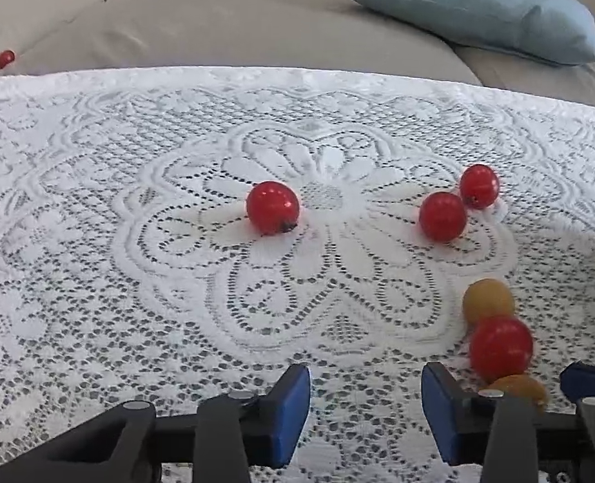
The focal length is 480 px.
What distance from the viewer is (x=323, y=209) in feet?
0.980

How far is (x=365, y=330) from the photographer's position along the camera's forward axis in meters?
0.224

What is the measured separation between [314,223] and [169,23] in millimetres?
540

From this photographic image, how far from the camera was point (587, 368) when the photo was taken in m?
0.155

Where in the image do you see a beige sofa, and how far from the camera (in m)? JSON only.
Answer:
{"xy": [234, 17], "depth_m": 0.687}

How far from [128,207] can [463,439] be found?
0.828 feet

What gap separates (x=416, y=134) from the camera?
0.407 meters

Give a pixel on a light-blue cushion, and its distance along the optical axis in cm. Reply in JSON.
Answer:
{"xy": [477, 10], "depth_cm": 68.0}

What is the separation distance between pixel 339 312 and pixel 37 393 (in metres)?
0.149

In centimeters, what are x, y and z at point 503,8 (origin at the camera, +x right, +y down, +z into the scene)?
(31.9, -38.4, 66.3)

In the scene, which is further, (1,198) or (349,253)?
(1,198)

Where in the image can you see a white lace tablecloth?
[41,249]

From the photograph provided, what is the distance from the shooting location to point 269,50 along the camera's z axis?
0.587 meters

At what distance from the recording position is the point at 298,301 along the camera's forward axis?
237mm

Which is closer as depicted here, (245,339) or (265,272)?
(245,339)

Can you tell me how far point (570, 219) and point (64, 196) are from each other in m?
0.360

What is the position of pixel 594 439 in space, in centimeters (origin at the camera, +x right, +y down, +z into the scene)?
(5.2, 3.6, 6.9)

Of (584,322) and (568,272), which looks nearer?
(584,322)

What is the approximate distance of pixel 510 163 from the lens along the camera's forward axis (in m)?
0.382

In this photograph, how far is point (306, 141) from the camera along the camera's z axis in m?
0.374
